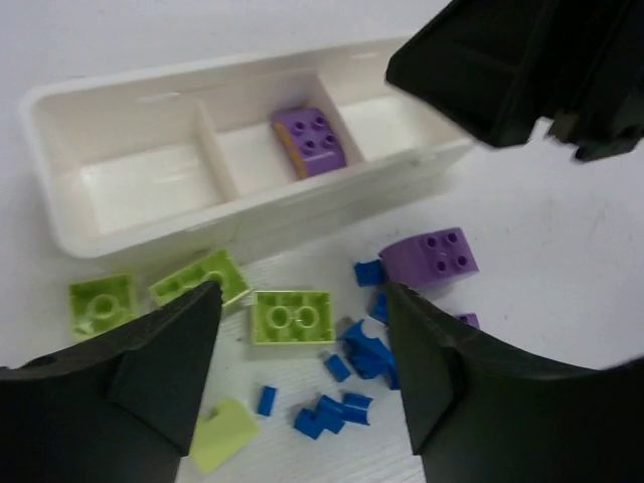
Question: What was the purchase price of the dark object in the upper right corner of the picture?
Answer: The purchase price of that object cannot be determined from the photo.

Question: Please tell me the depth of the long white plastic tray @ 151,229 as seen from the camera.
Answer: ~19 cm.

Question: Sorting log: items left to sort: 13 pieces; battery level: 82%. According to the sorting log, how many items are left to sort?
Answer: According to the log, 13 pieces are left to sort.

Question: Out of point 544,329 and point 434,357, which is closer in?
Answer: Point 434,357.

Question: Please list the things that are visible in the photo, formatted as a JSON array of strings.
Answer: ["white tray with compartments", "purple bricks", "lime-green bricks", "small blue pieces", "black gripper fingers", "dark object at the upper right", "white surface"]

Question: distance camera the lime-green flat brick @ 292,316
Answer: ~23 cm.

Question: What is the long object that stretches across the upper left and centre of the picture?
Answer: It is a white plastic tray divided into compartments.

